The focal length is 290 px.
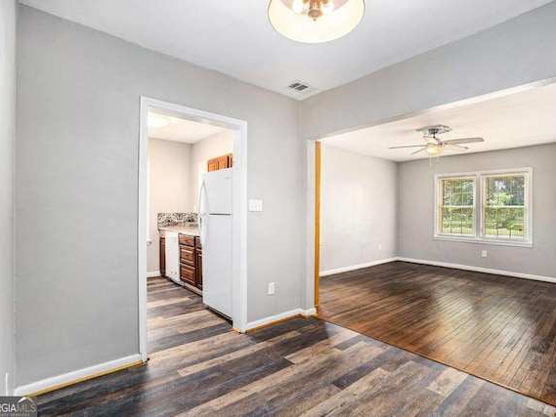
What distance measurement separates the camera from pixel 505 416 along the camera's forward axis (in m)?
1.80

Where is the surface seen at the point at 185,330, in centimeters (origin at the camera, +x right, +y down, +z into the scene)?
(-98, 129, 311)

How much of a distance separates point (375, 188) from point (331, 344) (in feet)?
16.0

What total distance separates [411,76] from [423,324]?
104 inches

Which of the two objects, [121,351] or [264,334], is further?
[264,334]

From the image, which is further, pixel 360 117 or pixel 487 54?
pixel 360 117

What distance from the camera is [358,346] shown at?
2749 mm

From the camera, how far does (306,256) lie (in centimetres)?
358

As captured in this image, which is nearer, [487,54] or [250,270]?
[487,54]

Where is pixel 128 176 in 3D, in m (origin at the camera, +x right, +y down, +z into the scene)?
(-1.22, -0.26, 2.42)

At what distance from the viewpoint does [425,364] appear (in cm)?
241

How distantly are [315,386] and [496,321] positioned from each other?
8.61 ft

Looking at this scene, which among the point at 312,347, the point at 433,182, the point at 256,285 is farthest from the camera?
the point at 433,182

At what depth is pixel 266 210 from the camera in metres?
3.31

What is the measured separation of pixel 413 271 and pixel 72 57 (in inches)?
252

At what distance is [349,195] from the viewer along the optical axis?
6338mm

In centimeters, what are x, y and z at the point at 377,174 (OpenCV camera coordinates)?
(243, -83, 700)

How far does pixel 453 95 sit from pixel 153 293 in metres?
4.51

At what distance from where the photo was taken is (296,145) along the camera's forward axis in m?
3.61

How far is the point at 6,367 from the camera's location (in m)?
1.59

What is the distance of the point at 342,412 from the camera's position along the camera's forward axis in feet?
6.05

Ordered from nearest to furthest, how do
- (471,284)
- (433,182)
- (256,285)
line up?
(256,285) < (471,284) < (433,182)

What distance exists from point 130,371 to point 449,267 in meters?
6.62
